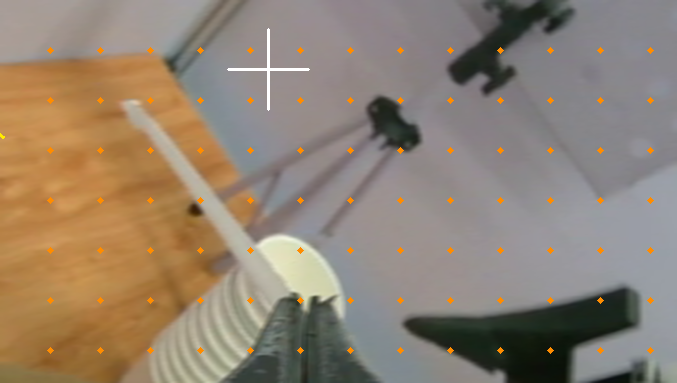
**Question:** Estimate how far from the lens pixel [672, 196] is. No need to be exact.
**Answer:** It's about 80 cm away.

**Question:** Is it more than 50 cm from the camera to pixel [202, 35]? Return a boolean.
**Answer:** True

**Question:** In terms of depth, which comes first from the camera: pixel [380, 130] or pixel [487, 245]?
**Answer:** Pixel [380, 130], I think.

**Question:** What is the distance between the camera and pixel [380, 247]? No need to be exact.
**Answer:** About 99 cm from the camera.

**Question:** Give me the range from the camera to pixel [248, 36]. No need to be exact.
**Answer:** 103 cm.

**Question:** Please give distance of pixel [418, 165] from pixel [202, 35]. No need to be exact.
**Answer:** Estimated: 38 cm.

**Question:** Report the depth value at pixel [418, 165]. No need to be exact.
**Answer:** 94 cm or so.

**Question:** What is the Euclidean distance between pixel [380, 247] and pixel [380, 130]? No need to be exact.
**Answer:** The distance is about 33 cm.

